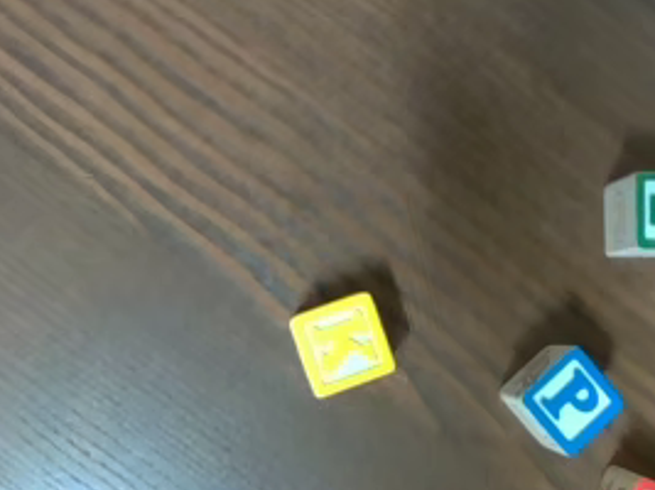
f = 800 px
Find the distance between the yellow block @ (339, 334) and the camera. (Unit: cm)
28.0 cm
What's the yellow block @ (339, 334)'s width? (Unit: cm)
3.1 cm
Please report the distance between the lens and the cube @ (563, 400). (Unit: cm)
29.3 cm
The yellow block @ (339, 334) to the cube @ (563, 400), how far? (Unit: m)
0.085 m
